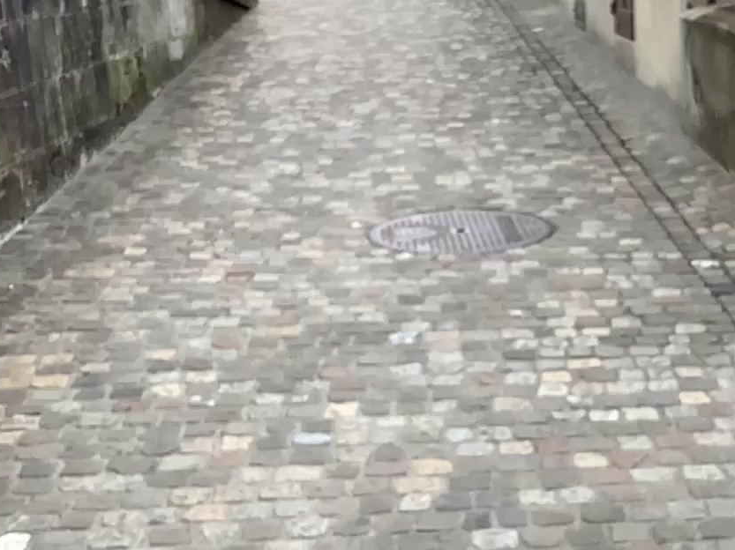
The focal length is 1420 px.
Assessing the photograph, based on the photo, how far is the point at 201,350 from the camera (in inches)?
170

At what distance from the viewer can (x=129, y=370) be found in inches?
164

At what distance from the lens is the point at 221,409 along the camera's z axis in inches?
151

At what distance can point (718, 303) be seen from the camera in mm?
4582

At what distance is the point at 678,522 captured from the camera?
3.07 m

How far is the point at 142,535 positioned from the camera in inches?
122

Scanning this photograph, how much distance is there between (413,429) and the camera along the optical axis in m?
3.65
